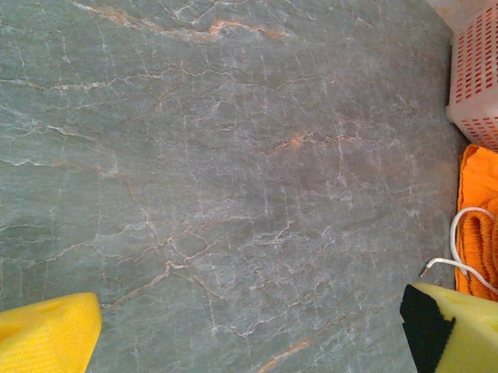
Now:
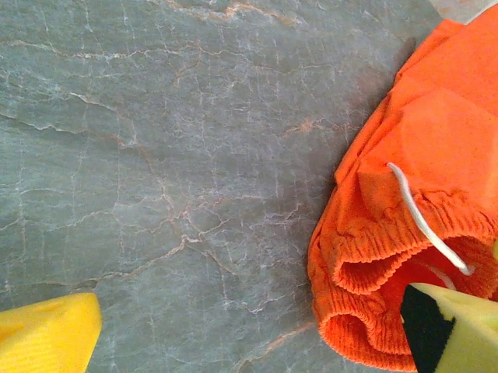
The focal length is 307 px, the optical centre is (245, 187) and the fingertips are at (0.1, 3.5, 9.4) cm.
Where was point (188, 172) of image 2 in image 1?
[172, 197]
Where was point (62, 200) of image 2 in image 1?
[41, 235]
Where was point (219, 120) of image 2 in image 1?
[203, 141]
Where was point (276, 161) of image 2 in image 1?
[265, 179]
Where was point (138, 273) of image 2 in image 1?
[121, 303]
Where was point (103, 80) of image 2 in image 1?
[82, 110]
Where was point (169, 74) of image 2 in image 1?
[150, 100]
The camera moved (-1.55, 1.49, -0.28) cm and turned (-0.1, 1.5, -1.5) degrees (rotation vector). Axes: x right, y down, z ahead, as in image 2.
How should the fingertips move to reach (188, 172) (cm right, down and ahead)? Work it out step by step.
Match in image 1: (172, 197)
Lens distortion: small
Corrected for the turn = (172, 197) rotated by (0.1, -1.5, 1.5) degrees = (163, 194)
Shift in x = 163 − 188 = -25 px
Pixels from centre = 163 − 245 = -82 px
Depth = (focal length × move right − pixels from centre × move ahead) ÷ shift = (307 × (-1.55) − (-82) × (-0.28)) ÷ (-25) = (-475.85 − 22.96) ÷ (-25) = -498.81 ÷ (-25) = 20.0 cm
Right of the camera = (x − centre x) × depth ÷ focal length = (188 − 245) × 20.0 ÷ 307 = -3.7 cm
Down from the camera = (y − centre y) × depth ÷ focal length = (172 − 187) × 20.0 ÷ 307 = -1.0 cm
Offset = (right, down, depth) − fingertips = (-3.7, -1.0, 20.0) − (0.1, 3.5, 9.4) = (-3.8, -4.5, 10.6) cm
If I closed now, would that point be between the fingertips? no
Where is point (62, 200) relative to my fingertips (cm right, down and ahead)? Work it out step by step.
Match in image 1: (41, 235)
Lens distortion: small
Corrected for the turn = (41, 235) rotated by (0.1, -1.5, 1.5) degrees = (28, 230)
Shift in x = 28 − 62 = -34 px
Pixels from centre = 28 − 245 = -217 px
Depth = (focal length × move right − pixels from centre × move ahead) ÷ shift = (307 × (-1.55) − (-217) × (-0.28)) ÷ (-34) = (-475.85 − 60.76) ÷ (-34) = -536.61 ÷ (-34) = 15.8 cm
Right of the camera = (x − centre x) × depth ÷ focal length = (62 − 245) × 15.8 ÷ 307 = -9.4 cm
Down from the camera = (y − centre y) × depth ÷ focal length = (200 − 187) × 15.8 ÷ 307 = 0.7 cm
Offset = (right, down, depth) − fingertips = (-9.4, 0.7, 15.8) − (0.1, 3.5, 9.4) = (-9.5, -2.8, 6.4) cm
If I closed now, would that point be between the fingertips? no
